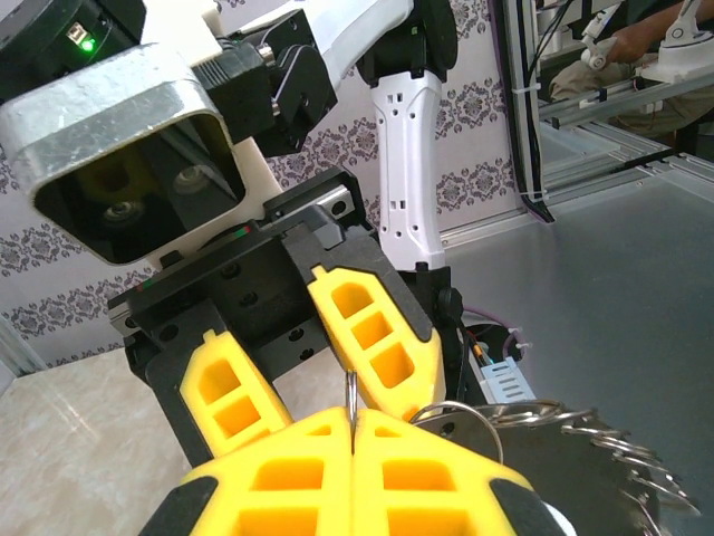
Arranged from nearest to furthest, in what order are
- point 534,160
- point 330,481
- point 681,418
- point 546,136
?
point 330,481
point 681,418
point 534,160
point 546,136

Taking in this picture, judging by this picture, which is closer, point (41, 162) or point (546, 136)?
point (41, 162)

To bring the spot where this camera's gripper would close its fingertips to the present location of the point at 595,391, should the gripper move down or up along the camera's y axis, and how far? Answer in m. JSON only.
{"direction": "down", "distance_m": 0.087}

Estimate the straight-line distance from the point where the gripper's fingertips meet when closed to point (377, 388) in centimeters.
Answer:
2.7

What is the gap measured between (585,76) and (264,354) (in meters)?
1.35

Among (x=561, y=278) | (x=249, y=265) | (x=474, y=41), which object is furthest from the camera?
(x=474, y=41)

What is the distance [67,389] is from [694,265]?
95.1cm

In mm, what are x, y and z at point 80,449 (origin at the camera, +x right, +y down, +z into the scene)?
(-369, 244, 597)

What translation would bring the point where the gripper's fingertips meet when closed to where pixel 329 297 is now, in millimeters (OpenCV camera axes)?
(-7, -26, 40)

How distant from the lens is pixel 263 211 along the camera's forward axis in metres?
0.17

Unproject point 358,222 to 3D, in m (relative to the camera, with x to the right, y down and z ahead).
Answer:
(0.004, -0.019, 0.171)

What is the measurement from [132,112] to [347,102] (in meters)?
0.62

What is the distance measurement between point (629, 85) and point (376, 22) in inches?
42.56

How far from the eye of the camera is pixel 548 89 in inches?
47.95

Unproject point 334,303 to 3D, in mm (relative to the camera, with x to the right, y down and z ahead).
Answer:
(-5, 10, 135)

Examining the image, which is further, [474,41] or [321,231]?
[474,41]

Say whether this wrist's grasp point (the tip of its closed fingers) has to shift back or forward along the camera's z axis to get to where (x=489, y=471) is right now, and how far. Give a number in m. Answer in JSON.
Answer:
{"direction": "back", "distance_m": 0.028}

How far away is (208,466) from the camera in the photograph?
0.225ft

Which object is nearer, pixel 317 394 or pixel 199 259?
pixel 199 259

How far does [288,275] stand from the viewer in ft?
0.52

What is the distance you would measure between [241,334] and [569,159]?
0.92 meters

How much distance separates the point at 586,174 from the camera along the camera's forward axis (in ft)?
2.67

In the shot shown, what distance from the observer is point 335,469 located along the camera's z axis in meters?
0.07

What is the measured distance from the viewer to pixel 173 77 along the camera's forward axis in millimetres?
90

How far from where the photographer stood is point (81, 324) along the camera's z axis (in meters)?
0.85

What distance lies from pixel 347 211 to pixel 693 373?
44.3cm

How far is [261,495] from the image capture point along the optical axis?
61 mm
